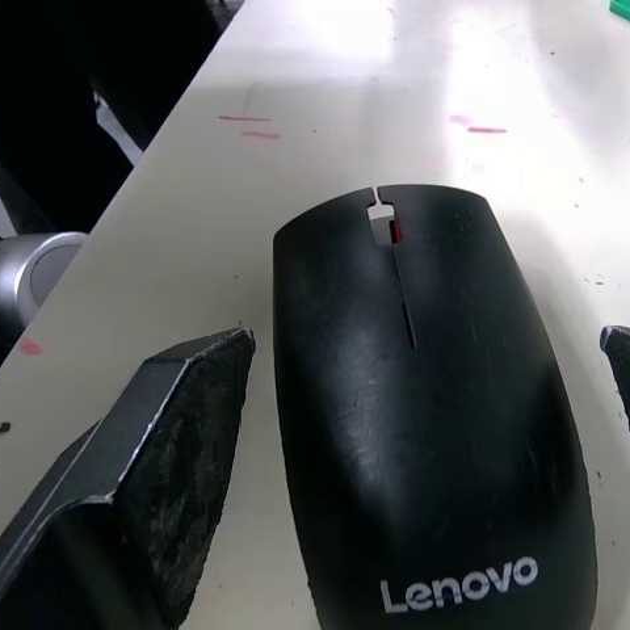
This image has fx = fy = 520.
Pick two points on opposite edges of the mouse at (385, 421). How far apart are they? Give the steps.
Actual size ≈ 6.0 cm
Edges: (280, 436), (566, 396)
Size in pixels = √((566 − 280)² + (436 − 396)²) = 289 px
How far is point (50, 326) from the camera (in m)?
0.154
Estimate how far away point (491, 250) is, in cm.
12.6
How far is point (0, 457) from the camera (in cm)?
12.8
